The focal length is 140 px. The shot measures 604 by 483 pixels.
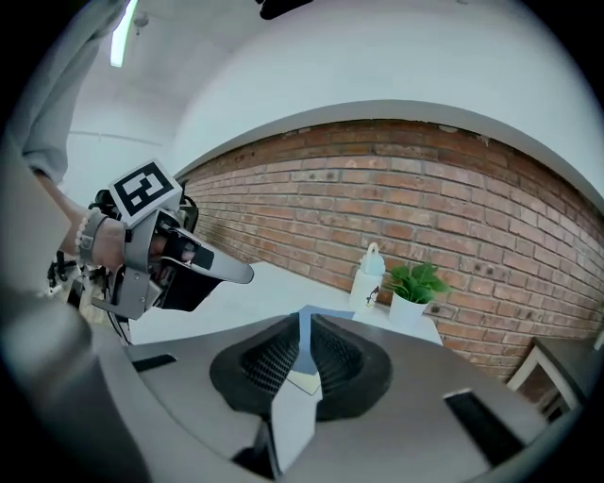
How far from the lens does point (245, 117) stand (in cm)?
64.1

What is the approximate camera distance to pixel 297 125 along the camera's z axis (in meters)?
0.562

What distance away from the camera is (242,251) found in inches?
35.44

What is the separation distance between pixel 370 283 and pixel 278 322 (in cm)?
38.1

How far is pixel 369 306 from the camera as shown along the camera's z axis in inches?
15.79

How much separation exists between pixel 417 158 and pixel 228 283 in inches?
33.42

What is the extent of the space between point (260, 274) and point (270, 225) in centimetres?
27.7

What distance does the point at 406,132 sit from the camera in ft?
1.294

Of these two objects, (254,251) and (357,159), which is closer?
(357,159)

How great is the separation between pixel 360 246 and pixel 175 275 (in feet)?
1.780

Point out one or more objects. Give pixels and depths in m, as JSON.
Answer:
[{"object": "white bottle", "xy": [368, 278], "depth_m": 0.398}]

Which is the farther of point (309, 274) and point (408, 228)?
point (309, 274)

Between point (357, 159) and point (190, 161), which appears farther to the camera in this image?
point (190, 161)

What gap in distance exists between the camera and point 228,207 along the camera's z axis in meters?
0.970

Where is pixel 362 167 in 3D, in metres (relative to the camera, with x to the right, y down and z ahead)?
(0.239, -0.296, 0.500)

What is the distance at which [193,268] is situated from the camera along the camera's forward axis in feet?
0.407

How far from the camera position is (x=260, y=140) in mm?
784

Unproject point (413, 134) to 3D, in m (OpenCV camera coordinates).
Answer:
(0.428, -0.414, 0.381)
